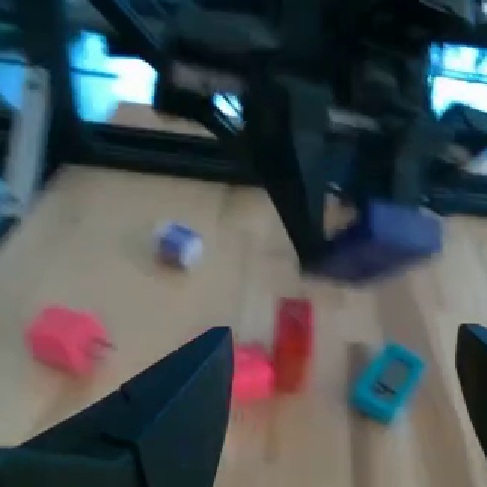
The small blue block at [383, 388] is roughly 1.4 inches across.
